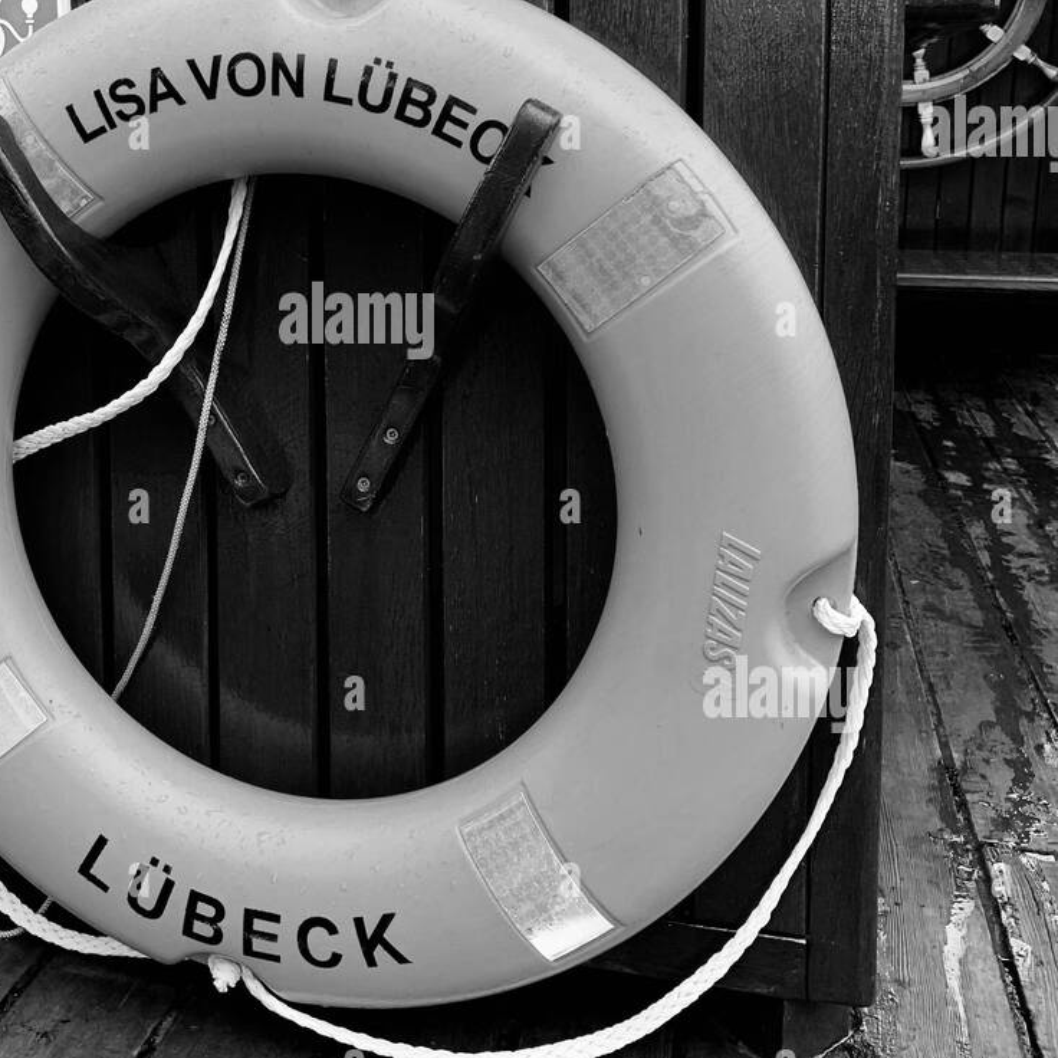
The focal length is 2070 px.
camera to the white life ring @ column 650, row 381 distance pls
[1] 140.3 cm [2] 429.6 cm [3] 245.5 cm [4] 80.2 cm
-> 1
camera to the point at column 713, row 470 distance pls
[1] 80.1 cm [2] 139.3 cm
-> 2
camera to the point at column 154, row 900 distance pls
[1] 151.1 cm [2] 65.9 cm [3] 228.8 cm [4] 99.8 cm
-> 1
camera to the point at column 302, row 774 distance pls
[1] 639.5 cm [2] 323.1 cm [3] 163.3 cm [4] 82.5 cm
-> 3
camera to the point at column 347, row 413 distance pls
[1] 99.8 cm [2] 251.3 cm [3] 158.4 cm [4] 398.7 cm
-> 3
